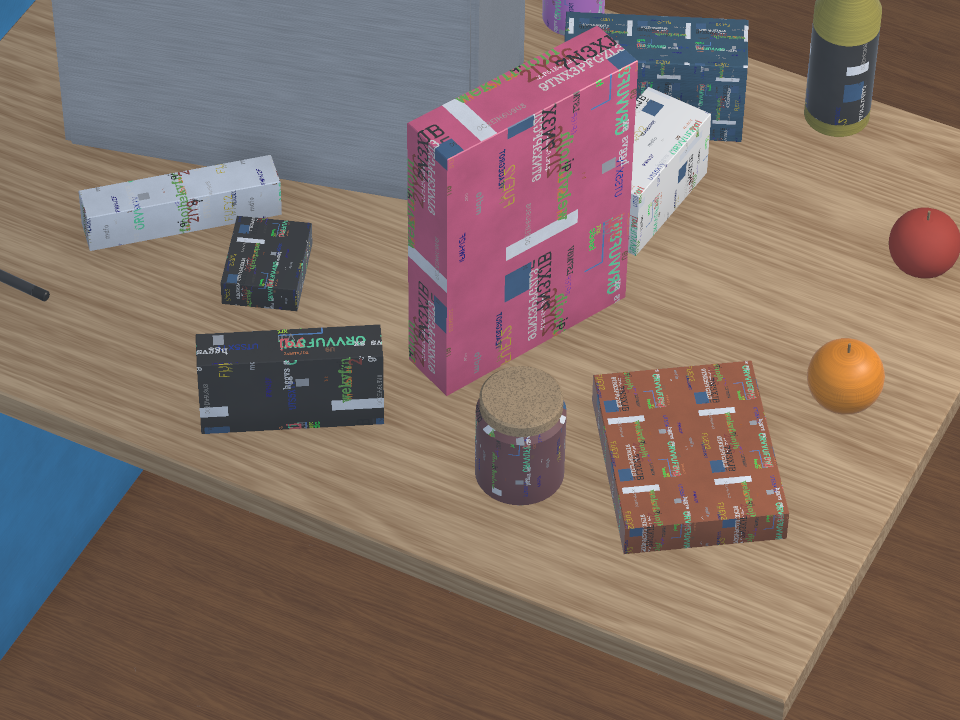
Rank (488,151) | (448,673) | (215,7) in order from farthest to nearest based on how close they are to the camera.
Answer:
(448,673) → (215,7) → (488,151)

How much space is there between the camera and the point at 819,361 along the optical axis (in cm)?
328.1

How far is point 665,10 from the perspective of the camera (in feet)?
16.410

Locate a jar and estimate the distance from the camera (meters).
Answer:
(520, 436), 3.167 meters

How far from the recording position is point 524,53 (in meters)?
3.627

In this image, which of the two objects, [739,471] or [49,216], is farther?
[49,216]

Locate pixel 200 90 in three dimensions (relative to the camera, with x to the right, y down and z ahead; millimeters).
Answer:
(-257, -248, 3446)

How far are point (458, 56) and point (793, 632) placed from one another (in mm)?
607

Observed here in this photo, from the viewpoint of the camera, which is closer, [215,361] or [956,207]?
[215,361]

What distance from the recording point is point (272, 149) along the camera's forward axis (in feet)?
11.420

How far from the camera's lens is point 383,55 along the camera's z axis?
3.361 m

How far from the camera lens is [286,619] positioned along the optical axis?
168.86 inches

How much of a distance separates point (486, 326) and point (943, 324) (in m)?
0.424

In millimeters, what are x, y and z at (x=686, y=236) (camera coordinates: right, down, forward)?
(191, -114, 3460)

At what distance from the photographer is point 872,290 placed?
3.415 metres

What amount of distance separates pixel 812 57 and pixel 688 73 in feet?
0.396

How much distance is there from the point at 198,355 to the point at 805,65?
73.54 inches

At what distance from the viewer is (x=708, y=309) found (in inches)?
133.73
